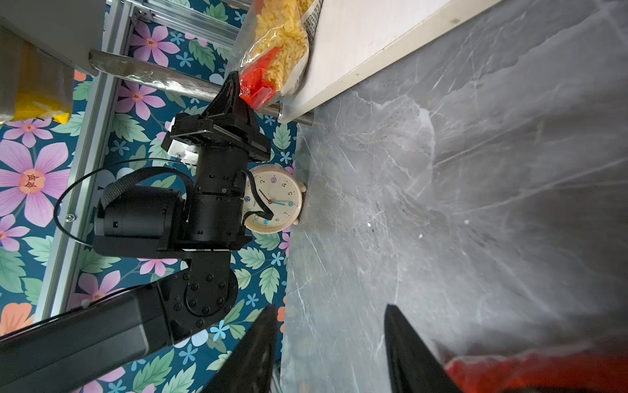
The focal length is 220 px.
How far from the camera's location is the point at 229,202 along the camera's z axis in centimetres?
24.4

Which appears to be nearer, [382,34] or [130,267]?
[382,34]

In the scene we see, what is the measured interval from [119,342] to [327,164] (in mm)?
290

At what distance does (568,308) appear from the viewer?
0.101 metres

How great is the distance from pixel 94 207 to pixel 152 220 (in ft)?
1.138

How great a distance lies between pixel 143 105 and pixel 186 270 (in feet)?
1.467

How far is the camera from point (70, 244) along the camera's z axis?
0.379 metres

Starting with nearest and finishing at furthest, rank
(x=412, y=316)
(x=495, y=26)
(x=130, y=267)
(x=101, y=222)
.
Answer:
(x=495, y=26)
(x=412, y=316)
(x=101, y=222)
(x=130, y=267)

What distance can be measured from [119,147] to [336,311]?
1.716 feet

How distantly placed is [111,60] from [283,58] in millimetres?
257

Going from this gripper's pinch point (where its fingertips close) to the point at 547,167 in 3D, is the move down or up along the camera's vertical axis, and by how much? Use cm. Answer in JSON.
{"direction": "up", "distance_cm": 6.1}

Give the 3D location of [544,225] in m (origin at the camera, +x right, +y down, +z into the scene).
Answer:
(0.110, 0.017, 0.112)

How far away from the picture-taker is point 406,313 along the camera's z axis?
184 millimetres

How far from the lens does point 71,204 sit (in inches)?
15.05

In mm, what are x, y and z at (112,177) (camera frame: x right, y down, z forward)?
(-434, -24, 439)

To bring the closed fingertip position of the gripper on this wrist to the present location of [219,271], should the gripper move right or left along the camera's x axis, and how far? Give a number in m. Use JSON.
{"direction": "left", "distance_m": 0.106}

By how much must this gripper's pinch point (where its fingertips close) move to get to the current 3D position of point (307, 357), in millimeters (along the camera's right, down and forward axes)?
(-32, 196, 250)

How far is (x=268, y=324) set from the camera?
0.086 m

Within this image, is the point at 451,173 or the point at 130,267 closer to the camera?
the point at 451,173

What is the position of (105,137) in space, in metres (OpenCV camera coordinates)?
(-0.436, -0.097, 0.429)

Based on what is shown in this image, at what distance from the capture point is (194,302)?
202 millimetres

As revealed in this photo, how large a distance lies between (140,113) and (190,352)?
0.487m

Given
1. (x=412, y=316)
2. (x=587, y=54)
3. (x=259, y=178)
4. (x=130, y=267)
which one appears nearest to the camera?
(x=587, y=54)

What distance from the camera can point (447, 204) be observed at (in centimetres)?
16.1

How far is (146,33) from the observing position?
489mm

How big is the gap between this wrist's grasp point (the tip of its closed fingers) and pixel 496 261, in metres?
0.106

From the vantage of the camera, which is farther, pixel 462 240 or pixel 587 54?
pixel 462 240
